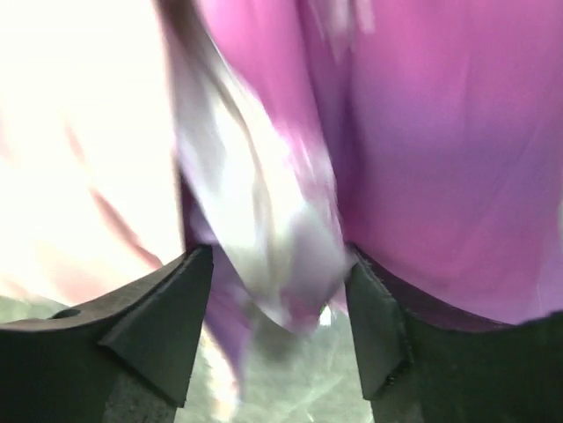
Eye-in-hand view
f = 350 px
The scene depth at the point at column 440, row 404 is 6.1 cm.
The distance between the lens and the point at column 223, row 270 is 15.5 cm.
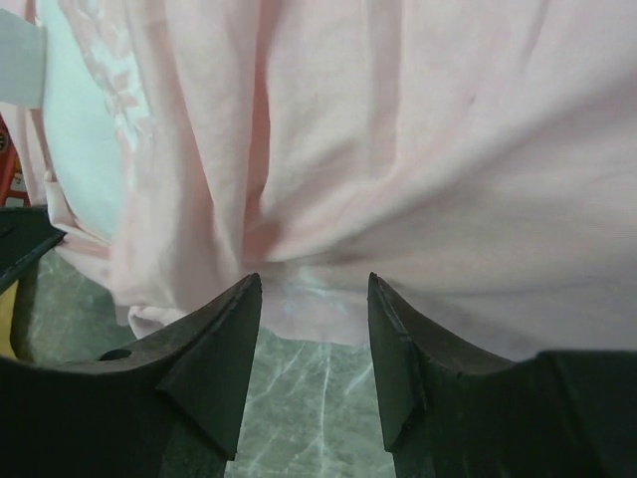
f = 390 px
The scene depth at the point at column 103, row 90 is 16.3 cm.
The distance between the lens and the point at column 330, row 367 is 30.8 cm.
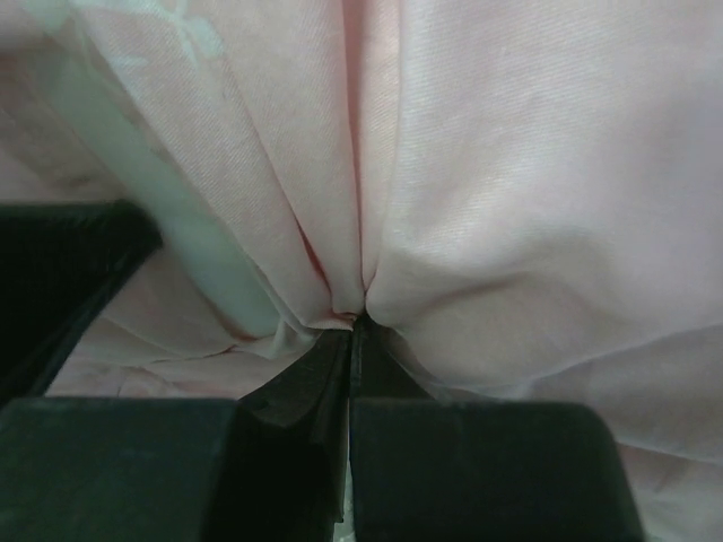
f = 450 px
The scene depth at the point at column 231, row 361 is 16.7 cm.
The distance between the lens and the point at column 590, row 93 is 9.4 cm.
